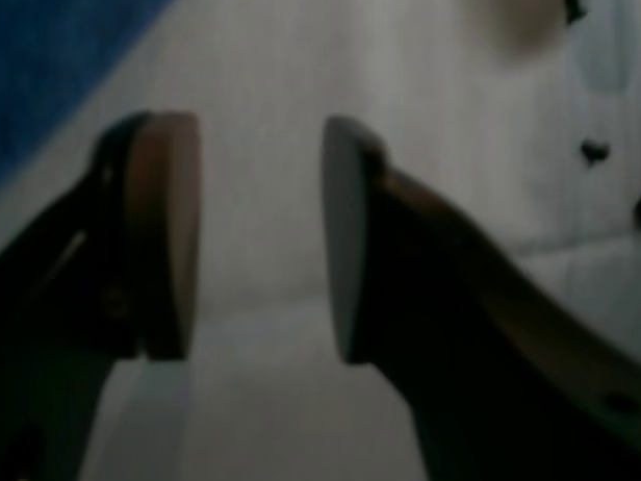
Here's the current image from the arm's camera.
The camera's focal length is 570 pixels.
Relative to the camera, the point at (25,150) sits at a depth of 14 centimetres.
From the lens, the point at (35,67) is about 14 centimetres away.
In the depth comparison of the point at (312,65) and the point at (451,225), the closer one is the point at (451,225).
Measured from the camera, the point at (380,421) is 22 centimetres away.
